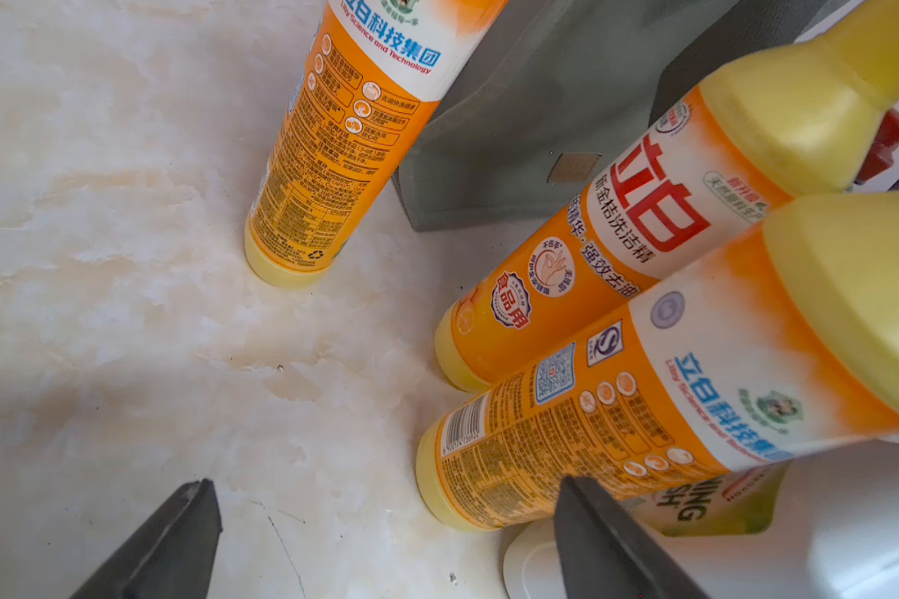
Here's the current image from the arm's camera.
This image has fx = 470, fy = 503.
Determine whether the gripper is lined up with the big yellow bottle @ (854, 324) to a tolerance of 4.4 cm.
no

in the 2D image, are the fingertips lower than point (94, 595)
No.

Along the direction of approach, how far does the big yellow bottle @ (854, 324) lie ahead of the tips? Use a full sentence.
Along the gripper's pointing direction, the big yellow bottle @ (854, 324) lies ahead of the fingertips by 18 mm.

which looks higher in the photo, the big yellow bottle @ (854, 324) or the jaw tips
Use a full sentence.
The big yellow bottle @ (854, 324) is higher in the photo.

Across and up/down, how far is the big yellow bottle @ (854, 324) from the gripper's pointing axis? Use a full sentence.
The in-plane displacement from the gripper axis to the big yellow bottle @ (854, 324) amounts to 98 mm to the right and 29 mm up.

